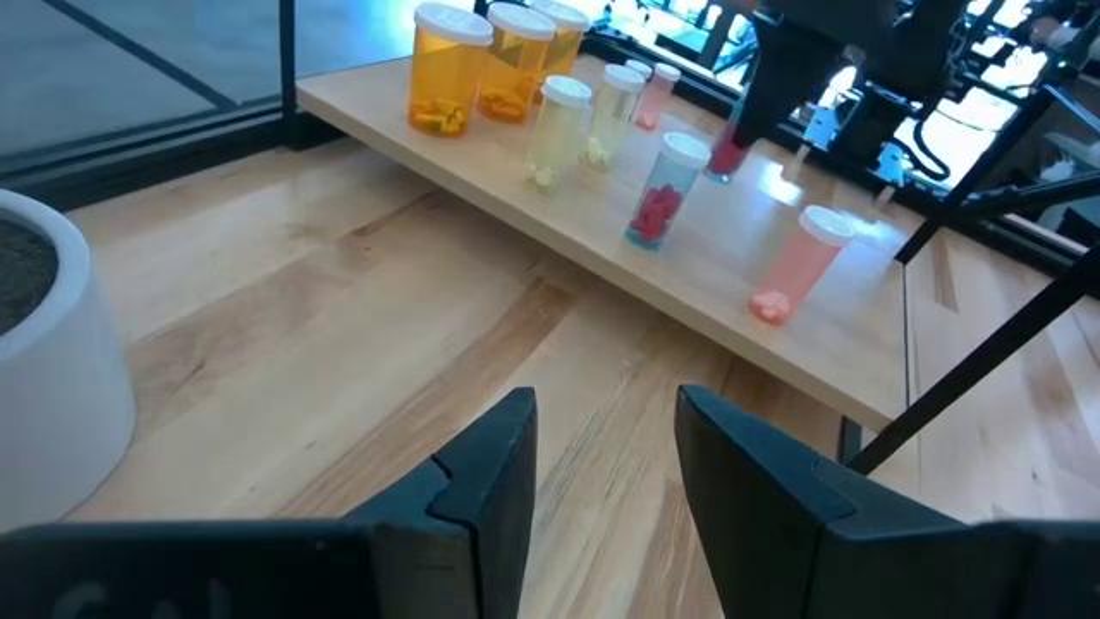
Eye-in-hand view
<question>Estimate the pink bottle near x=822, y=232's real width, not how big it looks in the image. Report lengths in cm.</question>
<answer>about 2 cm</answer>
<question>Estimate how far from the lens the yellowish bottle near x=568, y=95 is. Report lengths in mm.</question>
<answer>about 292 mm</answer>
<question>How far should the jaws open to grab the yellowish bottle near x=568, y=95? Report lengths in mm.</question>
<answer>about 25 mm</answer>
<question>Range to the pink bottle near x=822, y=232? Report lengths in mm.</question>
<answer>about 264 mm</answer>
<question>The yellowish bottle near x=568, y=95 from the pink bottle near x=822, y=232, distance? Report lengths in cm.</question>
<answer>about 15 cm</answer>
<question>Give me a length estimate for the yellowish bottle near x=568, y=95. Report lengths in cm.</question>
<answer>about 6 cm</answer>
